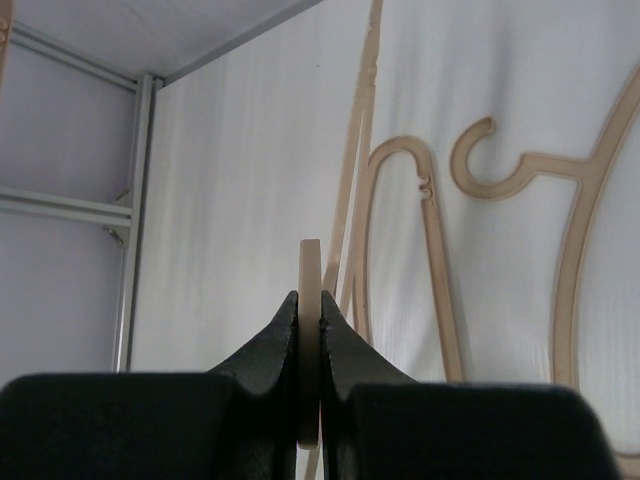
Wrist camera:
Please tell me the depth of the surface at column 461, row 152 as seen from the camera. 37.9 cm
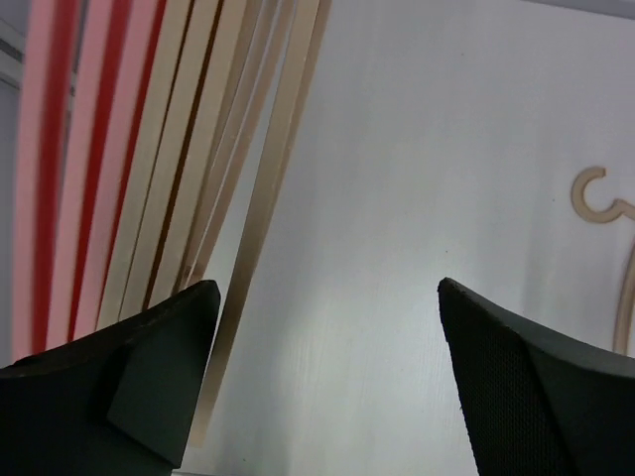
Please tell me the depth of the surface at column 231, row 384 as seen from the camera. 50.8 cm
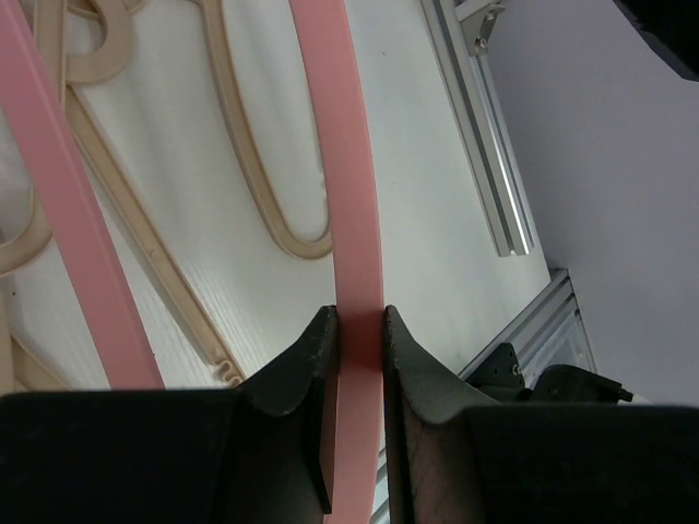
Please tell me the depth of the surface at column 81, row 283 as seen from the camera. 14.0 cm
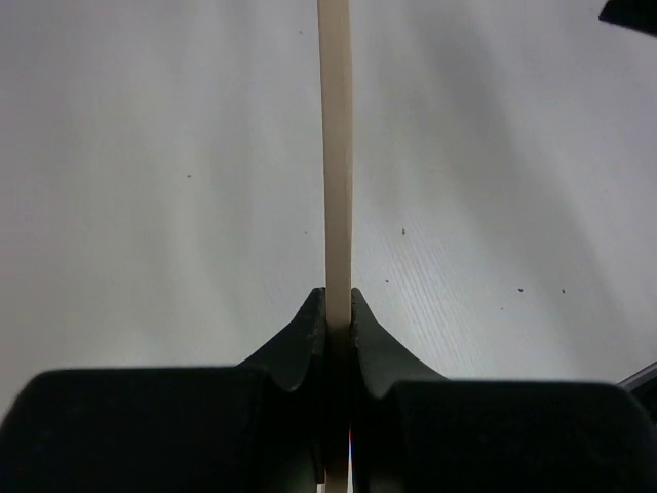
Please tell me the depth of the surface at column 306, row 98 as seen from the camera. 36.6 cm
